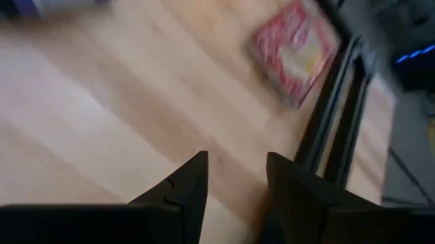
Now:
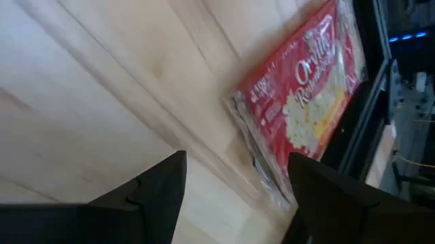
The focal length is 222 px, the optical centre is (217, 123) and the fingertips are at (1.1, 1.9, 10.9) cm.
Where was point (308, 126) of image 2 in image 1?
[297, 65]
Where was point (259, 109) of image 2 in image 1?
[266, 50]
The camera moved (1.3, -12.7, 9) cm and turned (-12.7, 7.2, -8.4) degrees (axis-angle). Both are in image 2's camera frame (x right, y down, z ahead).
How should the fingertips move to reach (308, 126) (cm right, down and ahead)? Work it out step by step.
Same point in image 1: (297, 65)
Lens distortion: small
With the camera's turn undone = (297, 65) rotated by (12.7, -7.2, 8.4) degrees = (283, 23)
Shift in y = 23 - 126 = -103 px
Pixels from centre = 23 - 123 = -100 px
Depth = (focal length * move down - pixels from centre * move ahead) / shift = (222 * (-12.7) - (-100) * 9) / (-103) = (-2819.4 - (-900)) / (-103) = -1919.4 / (-103) = 18.6 cm
Right of the camera = (x - centre x) * depth / focal length = (308 - 217) * 18.6 / 222 = 7.6 cm
Down from the camera = (y - centre y) * depth / focal length = (126 - 123) * 18.6 / 222 = 0.3 cm
From the fingertips = (right, down, depth) - fingertips = (7.6, 0.3, 18.6) - (1.1, 1.9, 10.9) = (6.5, -1.6, 7.7) cm
Would the fingertips close on that exact spot? no
